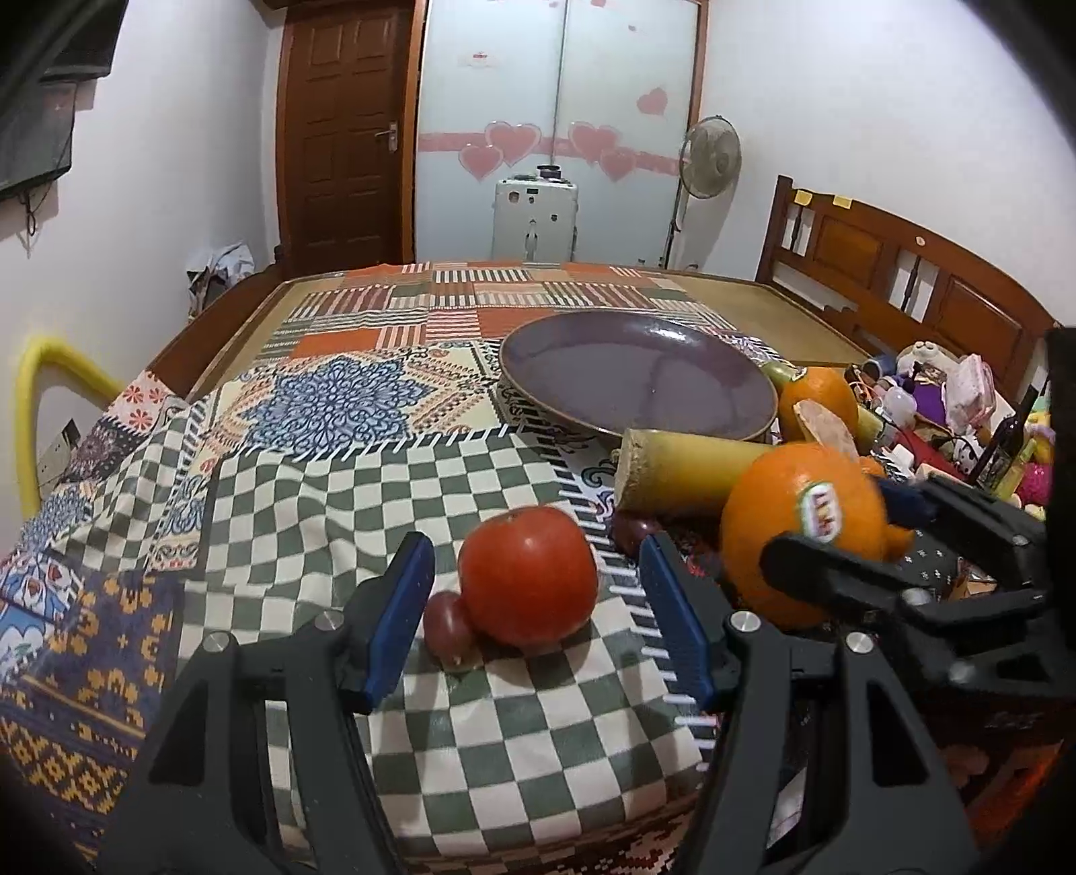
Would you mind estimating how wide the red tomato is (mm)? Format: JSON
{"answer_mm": 45}

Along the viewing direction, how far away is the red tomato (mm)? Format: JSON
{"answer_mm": 117}

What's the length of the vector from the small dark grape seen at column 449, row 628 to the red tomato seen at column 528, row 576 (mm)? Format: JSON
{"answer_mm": 37}

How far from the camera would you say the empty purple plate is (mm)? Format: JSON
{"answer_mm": 281}

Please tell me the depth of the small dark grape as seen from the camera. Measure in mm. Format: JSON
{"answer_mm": 126}

